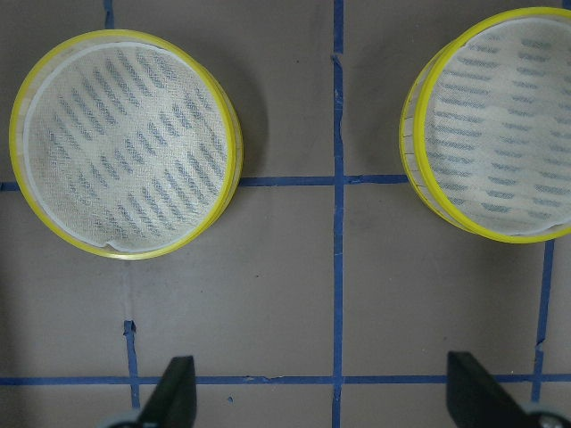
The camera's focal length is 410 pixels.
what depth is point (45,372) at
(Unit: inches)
19.9 in
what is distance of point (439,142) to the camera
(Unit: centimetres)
42.8 cm
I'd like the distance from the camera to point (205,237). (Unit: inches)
18.6 in
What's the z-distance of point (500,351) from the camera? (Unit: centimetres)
48.8 cm
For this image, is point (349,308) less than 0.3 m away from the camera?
no
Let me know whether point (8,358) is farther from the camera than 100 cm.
no
